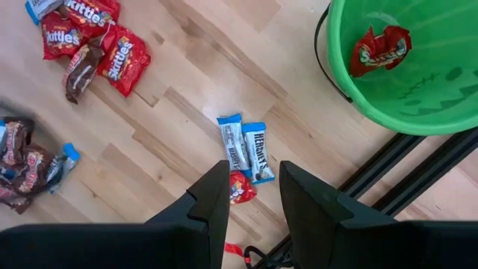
Operator: With the green bucket at <417, 98> as the fixed target, is the red packet at <381, 51> moved down or up in the image?
Options: up | down
Robot: down
Operator: Keeping the camera still, which direction would the red packet at <381, 51> have to move to be centred left-to-right in the image? Answer left or right.
Options: left | right
Robot: left
Operator: which way to slide the green bucket at <417, 98> so it lines up with the gripper, left or right in the photo?
Options: left | right
Robot: left
